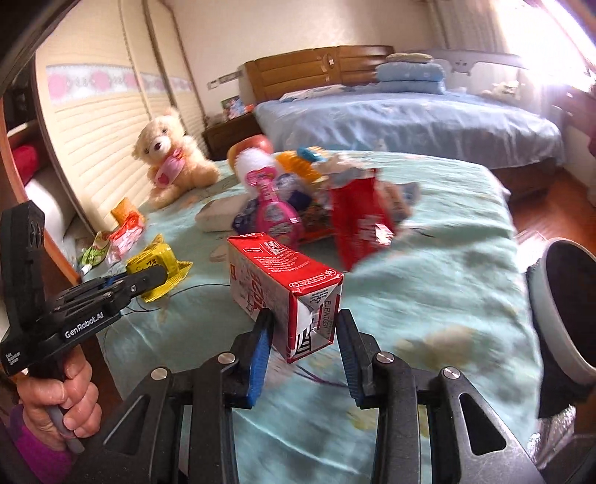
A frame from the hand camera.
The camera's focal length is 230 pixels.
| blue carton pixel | Blue carton not visible |
| yellow wrapper position in the image | <158, 262> |
| the red carton observed depth | 11.2 centimetres |
